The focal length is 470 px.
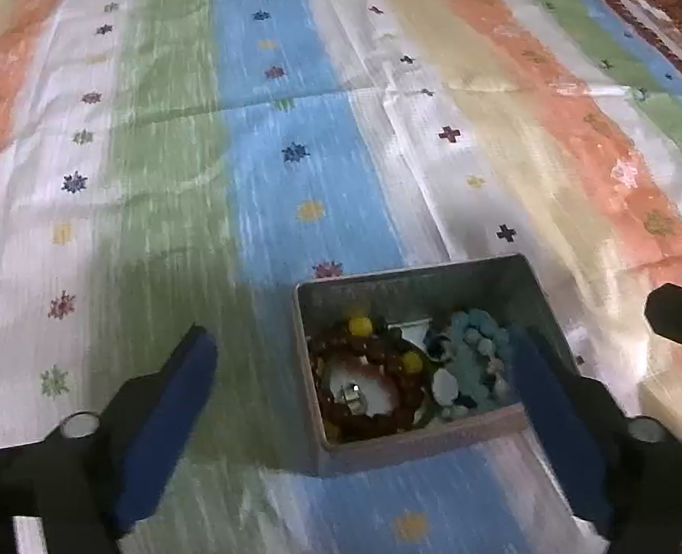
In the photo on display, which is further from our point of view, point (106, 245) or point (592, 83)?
point (592, 83)

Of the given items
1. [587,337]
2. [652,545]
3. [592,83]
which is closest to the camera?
[652,545]

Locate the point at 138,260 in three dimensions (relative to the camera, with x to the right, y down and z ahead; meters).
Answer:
(-0.140, -0.009, 0.307)

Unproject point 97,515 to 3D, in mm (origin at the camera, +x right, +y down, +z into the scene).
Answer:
(-38, 39, 60)

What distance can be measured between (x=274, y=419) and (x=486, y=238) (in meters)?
0.204

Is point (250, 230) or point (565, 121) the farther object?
point (565, 121)

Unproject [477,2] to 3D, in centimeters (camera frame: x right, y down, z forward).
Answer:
(19.6, -38.9, 57.4)

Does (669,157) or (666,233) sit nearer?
(666,233)

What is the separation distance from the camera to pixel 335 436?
0.843 ft

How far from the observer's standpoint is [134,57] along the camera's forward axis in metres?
0.424

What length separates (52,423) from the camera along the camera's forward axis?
23.6cm

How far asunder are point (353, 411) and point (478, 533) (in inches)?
4.13

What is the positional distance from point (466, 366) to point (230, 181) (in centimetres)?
22.2

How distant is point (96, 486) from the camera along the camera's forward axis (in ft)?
0.223

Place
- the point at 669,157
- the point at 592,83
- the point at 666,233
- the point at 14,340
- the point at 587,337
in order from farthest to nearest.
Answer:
1. the point at 592,83
2. the point at 669,157
3. the point at 666,233
4. the point at 587,337
5. the point at 14,340

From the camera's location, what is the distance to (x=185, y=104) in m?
0.397

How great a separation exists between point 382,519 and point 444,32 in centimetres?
51.3

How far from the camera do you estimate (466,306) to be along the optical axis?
0.306m

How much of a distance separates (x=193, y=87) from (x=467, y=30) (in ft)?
1.124

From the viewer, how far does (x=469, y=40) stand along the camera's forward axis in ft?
1.642

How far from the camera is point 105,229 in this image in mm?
316

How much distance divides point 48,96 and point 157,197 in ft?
0.646

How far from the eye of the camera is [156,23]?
45.8cm
